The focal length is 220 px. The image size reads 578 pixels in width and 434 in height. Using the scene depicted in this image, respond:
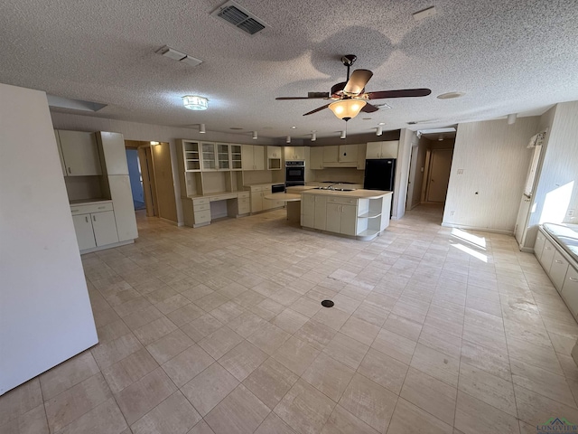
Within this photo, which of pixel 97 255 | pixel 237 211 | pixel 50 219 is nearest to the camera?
pixel 50 219

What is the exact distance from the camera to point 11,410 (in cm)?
144

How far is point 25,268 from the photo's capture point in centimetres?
158

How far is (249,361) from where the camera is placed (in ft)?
5.88

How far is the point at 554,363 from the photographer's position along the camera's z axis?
1.75m

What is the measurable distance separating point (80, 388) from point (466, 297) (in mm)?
3722

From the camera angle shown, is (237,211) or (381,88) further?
(237,211)

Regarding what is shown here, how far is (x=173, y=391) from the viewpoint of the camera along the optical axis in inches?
61.2

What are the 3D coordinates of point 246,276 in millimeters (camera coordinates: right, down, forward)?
(-612, 843, 3174)

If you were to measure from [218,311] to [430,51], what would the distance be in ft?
10.2

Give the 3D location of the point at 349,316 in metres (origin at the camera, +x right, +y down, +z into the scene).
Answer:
(0.63, 1.03, 2.32)

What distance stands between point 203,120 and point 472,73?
14.2 feet

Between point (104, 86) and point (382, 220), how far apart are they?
5020 mm

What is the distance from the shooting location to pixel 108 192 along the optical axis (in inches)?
169

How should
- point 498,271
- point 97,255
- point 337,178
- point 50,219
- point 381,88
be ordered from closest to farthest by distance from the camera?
point 50,219, point 381,88, point 498,271, point 97,255, point 337,178

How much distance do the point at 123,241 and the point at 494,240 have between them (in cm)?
755

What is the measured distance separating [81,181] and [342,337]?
17.9ft

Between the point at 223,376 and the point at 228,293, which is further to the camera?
the point at 228,293

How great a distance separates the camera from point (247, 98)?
3.06 metres

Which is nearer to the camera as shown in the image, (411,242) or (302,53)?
(302,53)

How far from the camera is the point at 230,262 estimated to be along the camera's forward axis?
362cm

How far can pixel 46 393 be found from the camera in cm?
155

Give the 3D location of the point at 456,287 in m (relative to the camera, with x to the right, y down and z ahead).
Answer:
(2.12, 0.90, 2.82)
